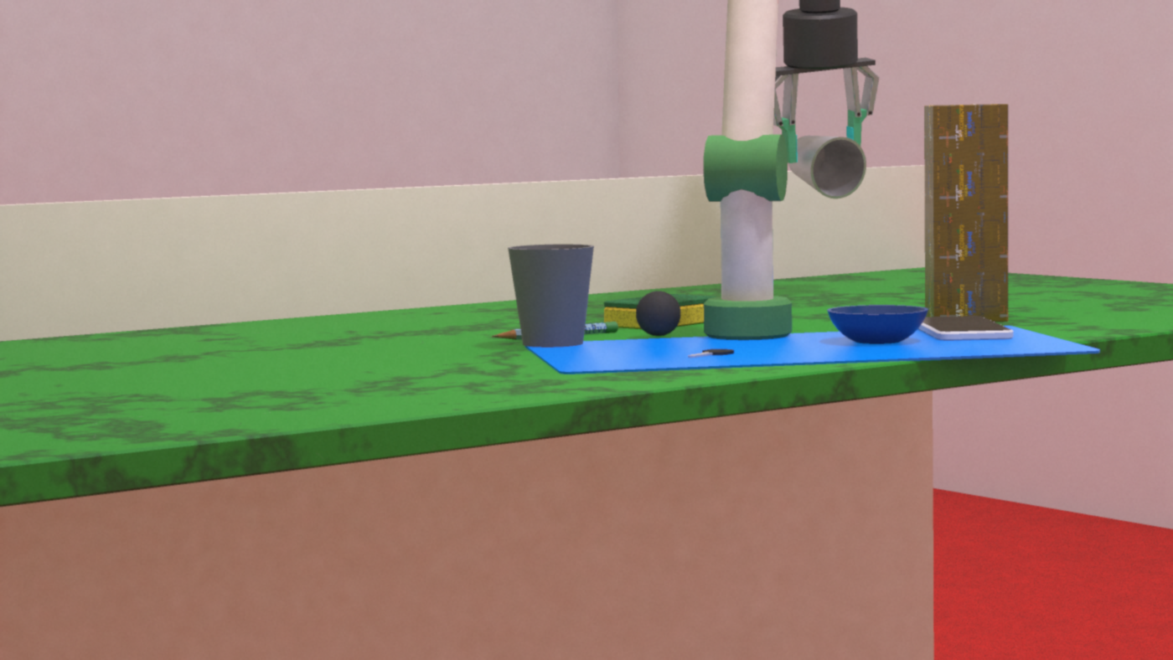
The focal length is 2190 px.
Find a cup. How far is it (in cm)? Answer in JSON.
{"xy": [830, 164], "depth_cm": 250.9}
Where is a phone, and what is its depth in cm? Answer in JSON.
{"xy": [964, 328], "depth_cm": 199.5}
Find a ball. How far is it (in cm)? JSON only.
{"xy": [658, 313], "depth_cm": 203.8}
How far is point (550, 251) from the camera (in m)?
1.964
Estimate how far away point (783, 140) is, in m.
2.032
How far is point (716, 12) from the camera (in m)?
5.561
